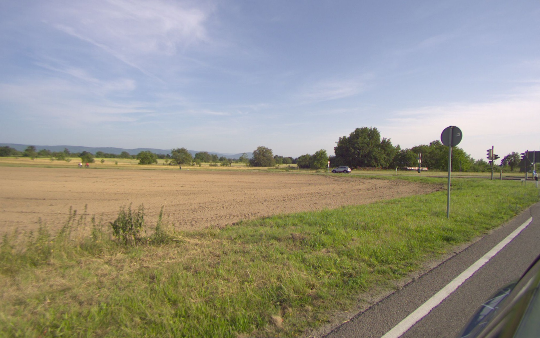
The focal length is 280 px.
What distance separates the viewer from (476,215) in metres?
8.13

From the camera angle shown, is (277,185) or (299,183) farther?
(299,183)

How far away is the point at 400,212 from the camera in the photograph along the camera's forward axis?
348 inches

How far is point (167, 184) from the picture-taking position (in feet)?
82.7

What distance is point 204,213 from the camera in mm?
10739

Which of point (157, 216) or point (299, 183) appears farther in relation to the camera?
point (299, 183)

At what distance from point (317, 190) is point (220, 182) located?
11384 mm

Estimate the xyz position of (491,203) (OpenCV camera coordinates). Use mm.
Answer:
(8754, 1398, 10872)

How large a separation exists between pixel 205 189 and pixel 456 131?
627 inches

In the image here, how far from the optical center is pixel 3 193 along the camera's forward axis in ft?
57.1

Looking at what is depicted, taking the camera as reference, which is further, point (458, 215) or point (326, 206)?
point (326, 206)

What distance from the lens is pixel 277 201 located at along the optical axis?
1388 centimetres

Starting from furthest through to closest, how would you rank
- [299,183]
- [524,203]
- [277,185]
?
1. [299,183]
2. [277,185]
3. [524,203]

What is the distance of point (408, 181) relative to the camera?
29.9m

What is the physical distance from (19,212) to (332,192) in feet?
51.9

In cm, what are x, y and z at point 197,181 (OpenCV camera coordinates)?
(-713, 160, 2873)

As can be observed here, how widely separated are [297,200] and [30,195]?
15827 mm

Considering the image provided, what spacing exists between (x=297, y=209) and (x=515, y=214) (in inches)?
288

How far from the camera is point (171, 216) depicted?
10.2m

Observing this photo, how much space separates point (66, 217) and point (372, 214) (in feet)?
35.4

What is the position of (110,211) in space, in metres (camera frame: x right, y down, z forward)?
(-6.20, 1.75, 11.14)

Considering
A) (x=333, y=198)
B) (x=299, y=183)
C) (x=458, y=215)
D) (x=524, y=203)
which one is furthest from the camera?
(x=299, y=183)

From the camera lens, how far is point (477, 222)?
24.4 ft
